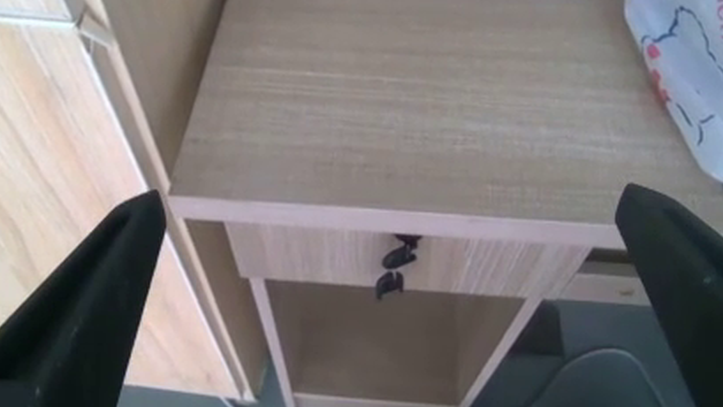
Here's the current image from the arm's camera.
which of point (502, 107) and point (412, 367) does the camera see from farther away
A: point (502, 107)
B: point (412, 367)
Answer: B
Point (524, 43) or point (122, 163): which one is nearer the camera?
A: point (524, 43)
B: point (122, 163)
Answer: B
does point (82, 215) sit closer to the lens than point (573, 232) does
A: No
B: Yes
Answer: A
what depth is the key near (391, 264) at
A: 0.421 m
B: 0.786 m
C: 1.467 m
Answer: A
